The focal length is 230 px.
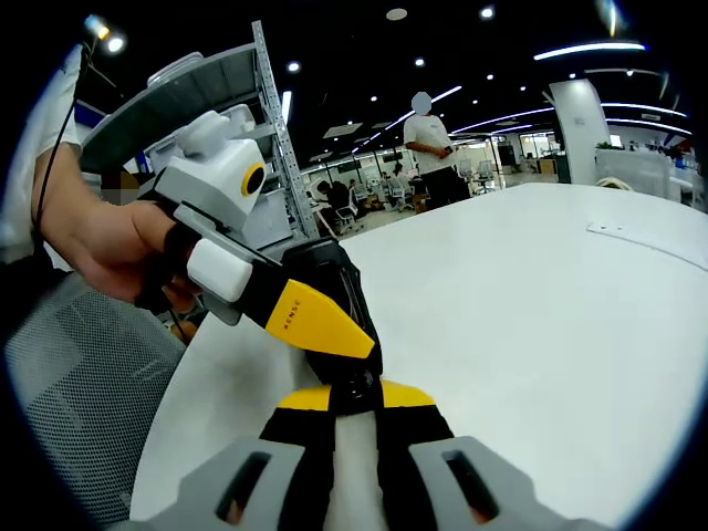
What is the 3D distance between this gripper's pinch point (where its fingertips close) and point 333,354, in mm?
24

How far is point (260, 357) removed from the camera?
0.193 meters

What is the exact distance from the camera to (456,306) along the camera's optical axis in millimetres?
184

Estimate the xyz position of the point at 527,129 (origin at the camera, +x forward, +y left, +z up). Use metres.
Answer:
(4.086, -4.513, 3.838)

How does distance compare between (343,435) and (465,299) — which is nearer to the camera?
(343,435)

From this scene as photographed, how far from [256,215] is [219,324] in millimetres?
910

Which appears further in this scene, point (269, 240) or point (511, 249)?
point (269, 240)

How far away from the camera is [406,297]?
22.6 centimetres

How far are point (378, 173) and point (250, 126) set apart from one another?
15.621 feet

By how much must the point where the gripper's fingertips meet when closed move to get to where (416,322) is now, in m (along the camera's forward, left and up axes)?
(0.057, -0.044, 0.023)

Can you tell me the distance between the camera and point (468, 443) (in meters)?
0.049

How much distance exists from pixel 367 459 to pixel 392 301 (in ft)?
0.513

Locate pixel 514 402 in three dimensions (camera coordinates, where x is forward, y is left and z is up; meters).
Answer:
(0.086, -0.081, -0.066)

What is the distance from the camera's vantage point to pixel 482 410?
9.1 centimetres

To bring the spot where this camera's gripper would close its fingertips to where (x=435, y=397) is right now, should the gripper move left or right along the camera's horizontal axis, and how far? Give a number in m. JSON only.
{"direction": "right", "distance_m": 0.039}

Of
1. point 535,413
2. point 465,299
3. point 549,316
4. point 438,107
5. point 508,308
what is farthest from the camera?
point 438,107

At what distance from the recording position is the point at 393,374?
13.8 cm

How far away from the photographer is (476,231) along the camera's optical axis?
1.144 feet

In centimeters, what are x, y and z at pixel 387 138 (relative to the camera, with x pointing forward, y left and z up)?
(510.2, -75.2, 337.1)

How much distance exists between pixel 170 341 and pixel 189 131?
0.901ft

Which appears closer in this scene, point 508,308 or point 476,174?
point 508,308

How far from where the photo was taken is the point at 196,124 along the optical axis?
102mm

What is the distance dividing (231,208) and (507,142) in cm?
682.4

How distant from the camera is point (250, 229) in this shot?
3.563 feet

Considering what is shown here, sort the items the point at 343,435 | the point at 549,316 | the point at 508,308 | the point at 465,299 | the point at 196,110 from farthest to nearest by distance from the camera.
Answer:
the point at 196,110 > the point at 465,299 > the point at 508,308 > the point at 549,316 > the point at 343,435

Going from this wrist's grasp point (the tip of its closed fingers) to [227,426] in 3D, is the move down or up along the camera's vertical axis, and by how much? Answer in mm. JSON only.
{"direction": "down", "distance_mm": 45}

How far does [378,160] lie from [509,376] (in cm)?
573.2
